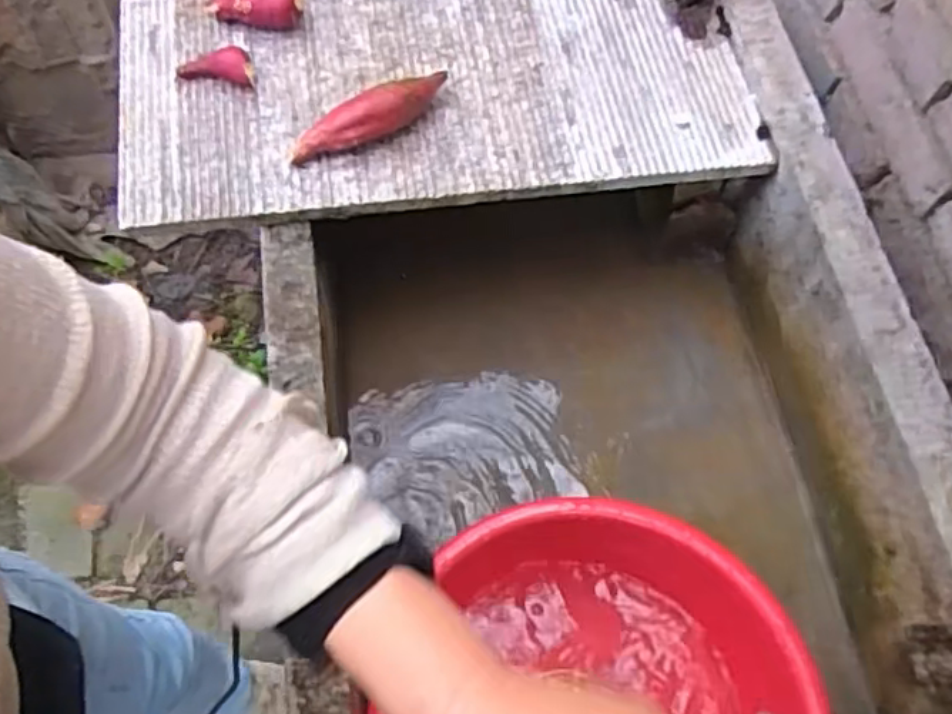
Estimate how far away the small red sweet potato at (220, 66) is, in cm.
78.7
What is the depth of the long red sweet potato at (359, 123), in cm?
75.3
